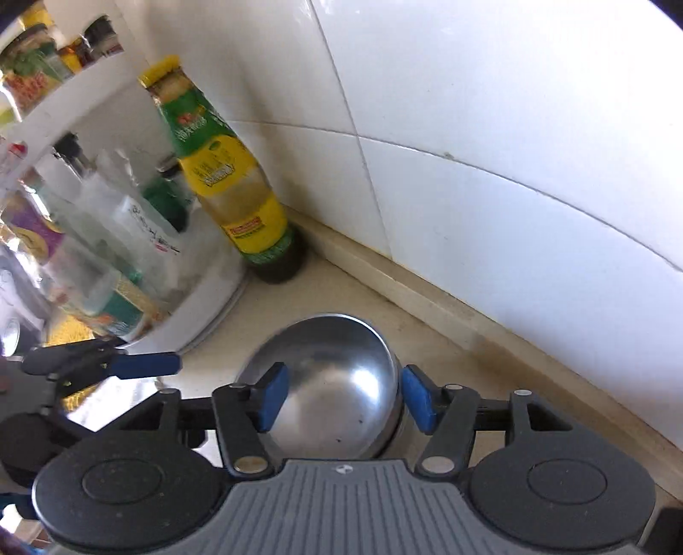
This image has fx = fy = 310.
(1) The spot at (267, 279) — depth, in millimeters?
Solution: Depth: 363 millimeters.
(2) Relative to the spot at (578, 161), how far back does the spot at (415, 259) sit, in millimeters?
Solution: About 151 millimeters.
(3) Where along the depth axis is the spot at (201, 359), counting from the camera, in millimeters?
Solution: 339 millimeters, roughly.
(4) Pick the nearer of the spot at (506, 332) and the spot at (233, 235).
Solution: The spot at (506, 332) is nearer the lens.
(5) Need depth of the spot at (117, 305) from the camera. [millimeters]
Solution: Its depth is about 274 millimeters.
